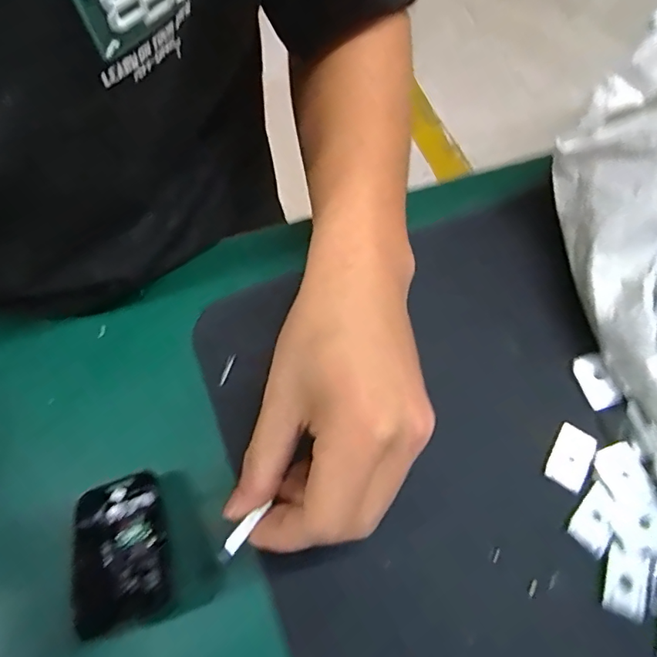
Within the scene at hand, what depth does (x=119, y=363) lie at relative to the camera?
0.308m

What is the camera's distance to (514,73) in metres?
1.637

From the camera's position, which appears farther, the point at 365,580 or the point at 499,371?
the point at 499,371

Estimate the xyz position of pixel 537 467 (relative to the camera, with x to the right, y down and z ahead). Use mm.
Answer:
(114, 76, 273)

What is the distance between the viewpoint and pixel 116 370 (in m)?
0.307

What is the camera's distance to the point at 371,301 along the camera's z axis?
21.4 centimetres

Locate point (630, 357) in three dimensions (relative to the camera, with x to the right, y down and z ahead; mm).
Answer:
(168, 16, 276)

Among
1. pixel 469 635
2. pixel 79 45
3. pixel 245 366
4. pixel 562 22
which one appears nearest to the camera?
pixel 79 45

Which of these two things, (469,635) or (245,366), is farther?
(245,366)

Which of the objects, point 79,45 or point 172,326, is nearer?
point 79,45

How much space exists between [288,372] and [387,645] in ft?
0.464

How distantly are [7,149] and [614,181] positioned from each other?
0.299 metres

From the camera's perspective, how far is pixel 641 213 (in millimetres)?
269

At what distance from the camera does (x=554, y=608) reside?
0.244 m

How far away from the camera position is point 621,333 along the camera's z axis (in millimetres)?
276

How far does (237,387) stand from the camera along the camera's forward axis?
11.56 inches

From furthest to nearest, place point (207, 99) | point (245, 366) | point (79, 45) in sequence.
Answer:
point (245, 366), point (207, 99), point (79, 45)

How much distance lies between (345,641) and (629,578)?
14.3 cm

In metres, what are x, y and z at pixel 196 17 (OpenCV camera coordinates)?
(-0.057, -0.134, 0.208)

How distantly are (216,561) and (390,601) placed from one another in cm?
9.0

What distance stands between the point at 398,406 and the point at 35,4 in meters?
0.186

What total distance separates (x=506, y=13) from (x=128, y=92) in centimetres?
186.6

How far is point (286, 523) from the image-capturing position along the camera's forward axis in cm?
19.9
